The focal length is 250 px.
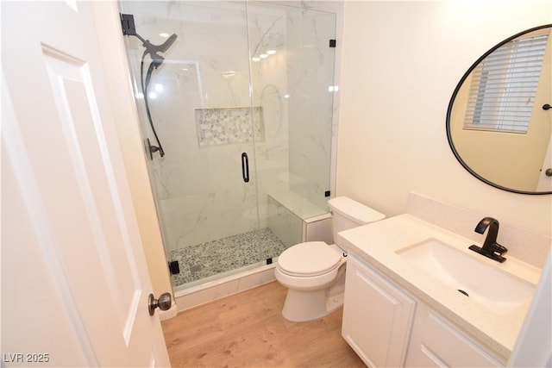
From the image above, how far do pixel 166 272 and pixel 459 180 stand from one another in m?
1.93

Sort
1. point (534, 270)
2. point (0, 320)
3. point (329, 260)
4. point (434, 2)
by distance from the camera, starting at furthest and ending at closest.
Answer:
1. point (329, 260)
2. point (434, 2)
3. point (534, 270)
4. point (0, 320)

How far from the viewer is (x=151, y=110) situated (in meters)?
2.07

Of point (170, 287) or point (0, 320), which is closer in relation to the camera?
point (0, 320)

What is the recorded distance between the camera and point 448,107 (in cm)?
129

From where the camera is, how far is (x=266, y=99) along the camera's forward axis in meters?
2.51

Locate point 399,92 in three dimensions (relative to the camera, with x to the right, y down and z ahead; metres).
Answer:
(0.76, -0.56, 1.52)

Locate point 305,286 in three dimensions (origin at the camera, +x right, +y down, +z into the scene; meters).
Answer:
(0.19, 0.67, 1.61)

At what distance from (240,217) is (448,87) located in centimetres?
213

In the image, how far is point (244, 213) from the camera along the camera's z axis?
272cm

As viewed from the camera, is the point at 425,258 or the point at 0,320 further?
the point at 425,258

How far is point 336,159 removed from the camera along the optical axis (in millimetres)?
2193

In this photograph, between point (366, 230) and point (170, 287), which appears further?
point (170, 287)

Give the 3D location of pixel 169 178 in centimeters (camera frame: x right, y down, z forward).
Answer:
(-99, -5, 230)

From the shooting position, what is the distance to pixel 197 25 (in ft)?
6.91

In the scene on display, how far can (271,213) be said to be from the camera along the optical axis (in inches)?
106

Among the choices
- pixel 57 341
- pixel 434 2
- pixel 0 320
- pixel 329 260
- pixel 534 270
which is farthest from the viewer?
pixel 329 260

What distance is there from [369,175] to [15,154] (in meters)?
1.87

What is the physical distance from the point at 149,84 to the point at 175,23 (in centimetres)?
55

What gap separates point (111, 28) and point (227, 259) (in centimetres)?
195

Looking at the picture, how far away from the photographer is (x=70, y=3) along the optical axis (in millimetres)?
497

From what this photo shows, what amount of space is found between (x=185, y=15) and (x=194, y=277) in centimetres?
220

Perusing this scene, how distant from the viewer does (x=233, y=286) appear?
2064 mm
